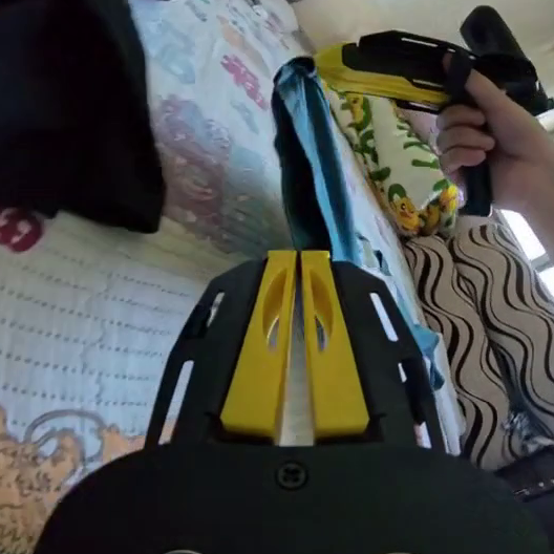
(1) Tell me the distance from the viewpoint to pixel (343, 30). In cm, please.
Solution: 143.4 centimetres
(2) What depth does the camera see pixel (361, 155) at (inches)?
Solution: 46.8 inches
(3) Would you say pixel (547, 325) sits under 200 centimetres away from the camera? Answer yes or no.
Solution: yes
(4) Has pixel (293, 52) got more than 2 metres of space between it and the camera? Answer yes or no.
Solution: no
